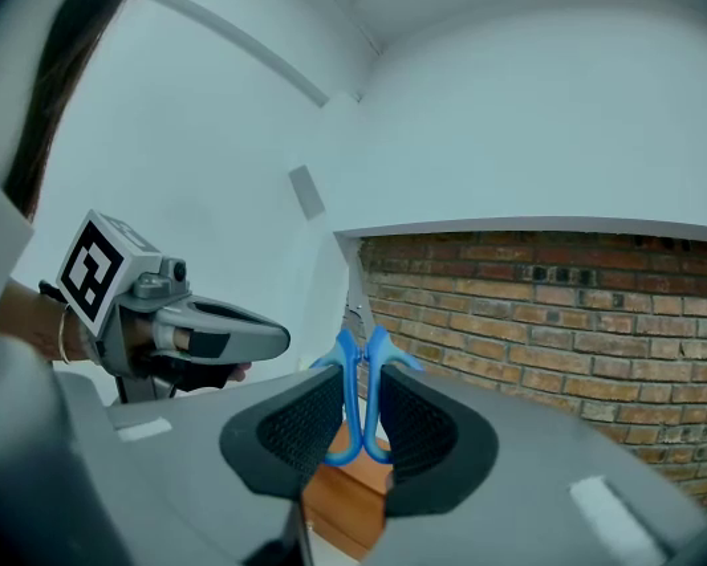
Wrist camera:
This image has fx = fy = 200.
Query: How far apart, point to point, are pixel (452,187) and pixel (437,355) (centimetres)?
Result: 53.5cm
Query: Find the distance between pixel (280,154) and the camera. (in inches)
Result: 31.0in
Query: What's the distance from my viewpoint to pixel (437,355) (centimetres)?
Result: 60.7cm
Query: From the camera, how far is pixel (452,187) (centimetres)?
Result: 51.4cm
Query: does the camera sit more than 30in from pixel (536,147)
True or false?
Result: False
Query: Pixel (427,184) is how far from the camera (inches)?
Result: 22.6in
